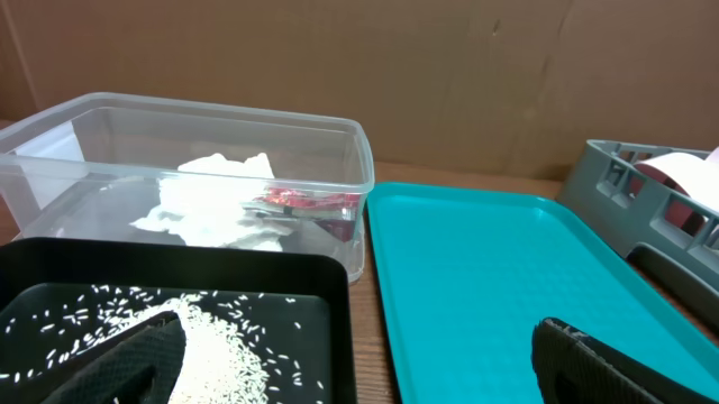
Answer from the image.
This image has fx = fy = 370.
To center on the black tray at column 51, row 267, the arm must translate left.
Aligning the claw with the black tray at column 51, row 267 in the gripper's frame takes 25.2 cm to the left and 10.5 cm down.
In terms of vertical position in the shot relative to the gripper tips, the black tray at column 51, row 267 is further up.
